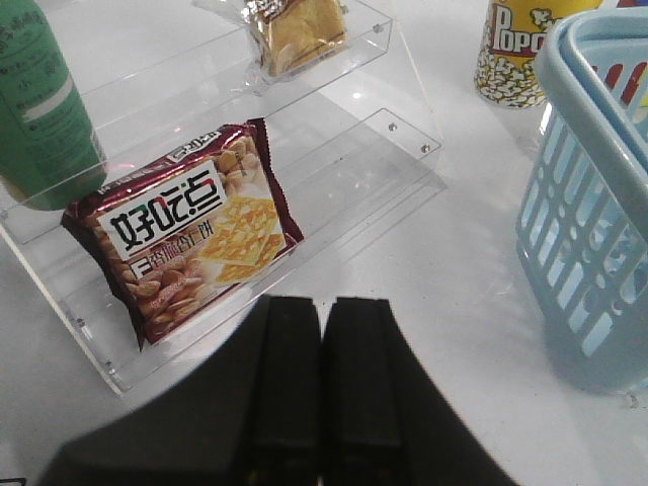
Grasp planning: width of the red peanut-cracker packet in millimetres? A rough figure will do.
134

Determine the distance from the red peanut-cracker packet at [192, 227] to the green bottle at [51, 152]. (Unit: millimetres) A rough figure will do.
94

